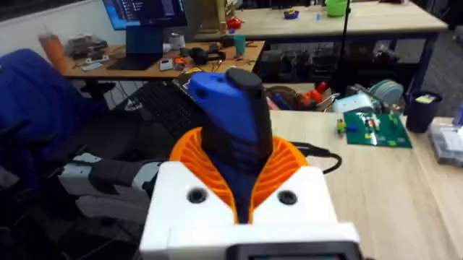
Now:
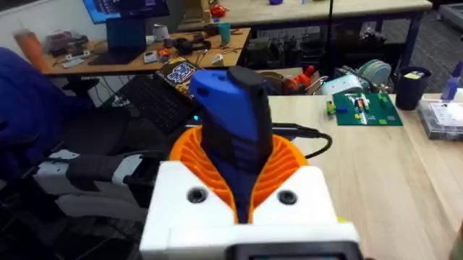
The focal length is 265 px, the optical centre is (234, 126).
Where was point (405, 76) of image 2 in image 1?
[416, 99]
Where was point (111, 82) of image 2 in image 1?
[127, 87]
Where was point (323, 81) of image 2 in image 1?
[335, 98]
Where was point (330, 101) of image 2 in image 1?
[341, 119]
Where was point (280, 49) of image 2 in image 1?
[292, 62]
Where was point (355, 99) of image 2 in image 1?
[366, 118]
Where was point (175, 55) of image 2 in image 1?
[190, 65]
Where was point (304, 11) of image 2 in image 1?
[318, 27]
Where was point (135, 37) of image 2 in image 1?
[153, 44]
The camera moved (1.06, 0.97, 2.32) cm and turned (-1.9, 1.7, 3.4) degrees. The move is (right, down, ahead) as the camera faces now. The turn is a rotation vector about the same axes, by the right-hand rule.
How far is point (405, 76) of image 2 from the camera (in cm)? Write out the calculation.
In image 1: (416, 99)
Lens distortion: small
Without the rotation = (416, 99) rotated by (1.9, -1.7, -3.4) degrees = (403, 80)
Shift in y = 80 − 76 = 4 px, too small to triangulate
Depth ≈ 70.6 cm
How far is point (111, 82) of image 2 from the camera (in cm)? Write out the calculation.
In image 1: (127, 87)
Lens distortion: small
Without the rotation = (127, 87) rotated by (1.9, -1.7, -3.4) degrees = (115, 84)
Shift in x = 115 − 111 = 4 px, too small to triangulate
Depth ≈ 270.3 cm
